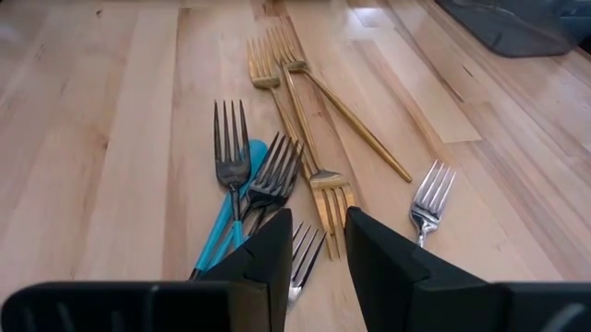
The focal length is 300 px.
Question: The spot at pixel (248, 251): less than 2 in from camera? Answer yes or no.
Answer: no

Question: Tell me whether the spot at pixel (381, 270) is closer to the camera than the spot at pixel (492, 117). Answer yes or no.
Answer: yes

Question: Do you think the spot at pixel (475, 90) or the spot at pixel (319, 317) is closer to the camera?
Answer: the spot at pixel (319, 317)

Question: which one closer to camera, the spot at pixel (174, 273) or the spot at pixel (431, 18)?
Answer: the spot at pixel (174, 273)

